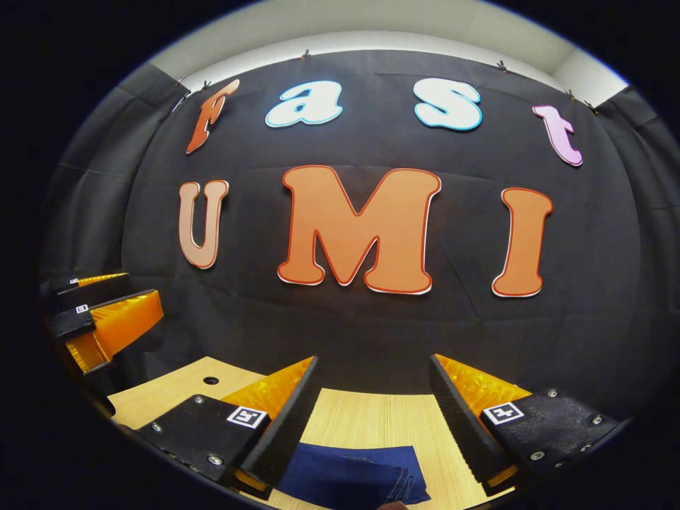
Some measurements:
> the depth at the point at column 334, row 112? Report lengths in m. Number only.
0.492
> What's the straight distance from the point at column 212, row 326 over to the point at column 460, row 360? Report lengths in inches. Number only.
31.2
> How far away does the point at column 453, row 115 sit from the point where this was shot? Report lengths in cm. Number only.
42.3
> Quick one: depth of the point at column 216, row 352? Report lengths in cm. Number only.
68.5
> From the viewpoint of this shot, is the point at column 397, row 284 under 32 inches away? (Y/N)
Y
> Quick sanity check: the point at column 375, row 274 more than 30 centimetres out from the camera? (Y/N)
Y
